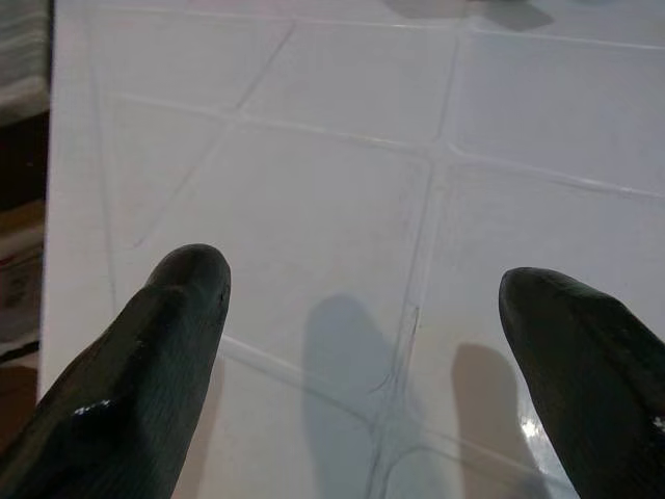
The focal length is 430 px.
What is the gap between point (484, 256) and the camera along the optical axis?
0.14 metres

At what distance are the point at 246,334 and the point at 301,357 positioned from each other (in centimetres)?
2.0

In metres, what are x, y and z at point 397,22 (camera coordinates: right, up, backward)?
(0.037, 0.133, -0.246)

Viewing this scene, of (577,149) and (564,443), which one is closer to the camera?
(564,443)

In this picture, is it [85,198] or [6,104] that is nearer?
[85,198]

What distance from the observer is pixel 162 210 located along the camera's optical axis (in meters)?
0.17

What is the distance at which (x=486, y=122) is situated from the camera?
0.594 feet

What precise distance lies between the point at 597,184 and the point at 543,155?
2.3 centimetres

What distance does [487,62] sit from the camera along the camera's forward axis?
20.8 centimetres

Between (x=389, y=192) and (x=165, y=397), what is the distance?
117 millimetres

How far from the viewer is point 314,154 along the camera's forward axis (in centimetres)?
18.3

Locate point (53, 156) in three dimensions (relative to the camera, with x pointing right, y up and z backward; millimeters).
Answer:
(-141, 46, -208)

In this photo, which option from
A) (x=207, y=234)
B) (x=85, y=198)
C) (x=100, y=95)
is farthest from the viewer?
(x=100, y=95)

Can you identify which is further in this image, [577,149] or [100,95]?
[100,95]

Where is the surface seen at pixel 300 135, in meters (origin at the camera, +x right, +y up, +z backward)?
(-0.016, 0.051, -0.192)

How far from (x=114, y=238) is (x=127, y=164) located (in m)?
0.05

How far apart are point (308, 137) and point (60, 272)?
114mm

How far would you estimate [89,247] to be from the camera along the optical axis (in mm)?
165

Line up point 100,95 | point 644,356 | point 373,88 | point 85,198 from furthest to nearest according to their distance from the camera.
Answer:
point 100,95 > point 373,88 > point 85,198 > point 644,356

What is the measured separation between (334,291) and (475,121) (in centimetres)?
10.3

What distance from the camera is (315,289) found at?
140 mm

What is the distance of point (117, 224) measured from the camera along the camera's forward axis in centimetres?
17.1

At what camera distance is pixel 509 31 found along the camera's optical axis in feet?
0.73
